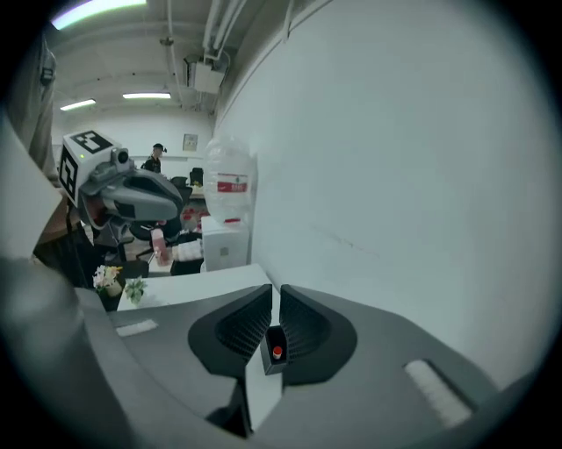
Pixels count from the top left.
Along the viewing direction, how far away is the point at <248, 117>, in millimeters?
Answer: ~816 mm
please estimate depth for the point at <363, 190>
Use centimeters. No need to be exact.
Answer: ~27 cm
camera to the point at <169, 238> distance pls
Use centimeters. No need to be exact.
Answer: ~130 cm
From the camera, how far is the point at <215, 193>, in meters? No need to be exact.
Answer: ~0.67 m
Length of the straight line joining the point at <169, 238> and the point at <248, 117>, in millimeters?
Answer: ~1529 mm
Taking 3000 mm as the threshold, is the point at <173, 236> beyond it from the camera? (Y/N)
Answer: N
